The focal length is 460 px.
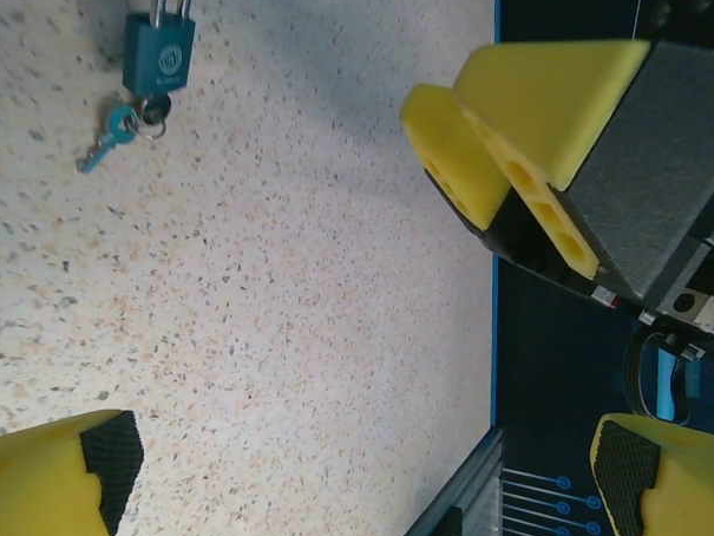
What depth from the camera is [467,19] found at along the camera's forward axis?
518mm

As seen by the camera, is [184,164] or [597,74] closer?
[597,74]

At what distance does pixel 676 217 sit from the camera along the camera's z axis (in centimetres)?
10.3

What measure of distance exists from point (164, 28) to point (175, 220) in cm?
7.2

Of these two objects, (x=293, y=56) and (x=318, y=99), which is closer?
(x=293, y=56)

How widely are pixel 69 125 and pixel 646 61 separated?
6.55 inches

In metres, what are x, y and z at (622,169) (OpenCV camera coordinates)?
(0.058, -0.022, 0.100)

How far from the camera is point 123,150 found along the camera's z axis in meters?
0.17

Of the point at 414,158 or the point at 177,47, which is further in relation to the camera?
the point at 414,158

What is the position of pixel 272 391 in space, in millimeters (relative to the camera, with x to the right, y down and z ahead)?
(-45, 65, 242)

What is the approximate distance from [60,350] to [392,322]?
0.25 metres

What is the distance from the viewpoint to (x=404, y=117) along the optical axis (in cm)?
17.7

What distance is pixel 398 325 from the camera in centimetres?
37.3

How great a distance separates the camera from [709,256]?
11.5 cm

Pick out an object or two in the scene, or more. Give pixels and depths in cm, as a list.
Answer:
- speckled table [275,316]: 24.3 cm

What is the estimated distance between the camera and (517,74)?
0.11 meters

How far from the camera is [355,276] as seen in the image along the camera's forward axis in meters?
0.31

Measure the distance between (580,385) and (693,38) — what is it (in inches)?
22.35
